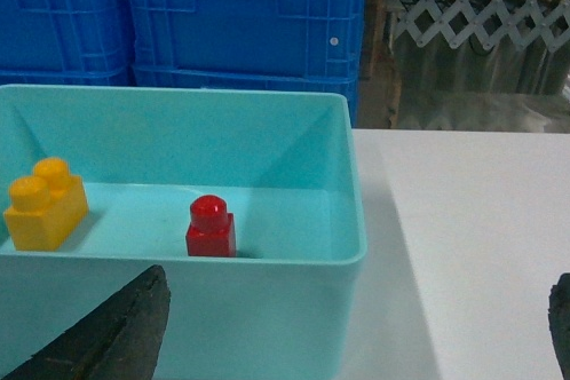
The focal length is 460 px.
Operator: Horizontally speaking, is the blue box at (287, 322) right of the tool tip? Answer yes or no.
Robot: no
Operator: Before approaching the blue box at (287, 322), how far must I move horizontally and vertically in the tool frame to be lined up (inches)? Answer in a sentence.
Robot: You'd move 1 inch left and 4 inches down.
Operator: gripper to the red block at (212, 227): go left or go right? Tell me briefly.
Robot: From what I can see, left.
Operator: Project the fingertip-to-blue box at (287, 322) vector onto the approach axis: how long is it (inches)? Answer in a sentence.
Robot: The blue box at (287, 322) is 3 inches ahead.
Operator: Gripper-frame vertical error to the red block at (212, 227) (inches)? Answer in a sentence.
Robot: The gripper should go 4 inches down.
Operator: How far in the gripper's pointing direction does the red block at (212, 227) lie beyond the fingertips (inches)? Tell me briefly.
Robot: Roughly 7 inches.
